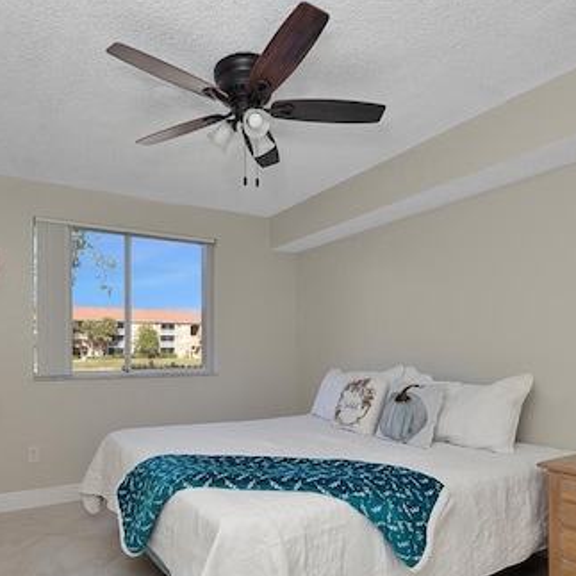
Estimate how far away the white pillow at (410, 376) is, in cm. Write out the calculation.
Opposite edges: (390, 385), (432, 377)
Real size ≈ 29.9 cm
Apparent size = √((432 − 390)² + (385 − 377)²) = 43 px
Focal length ≈ 460 px
Distance = focal length × real size ÷ apparent size = 460 × 29.9 ÷ 43 = 319.9 cm
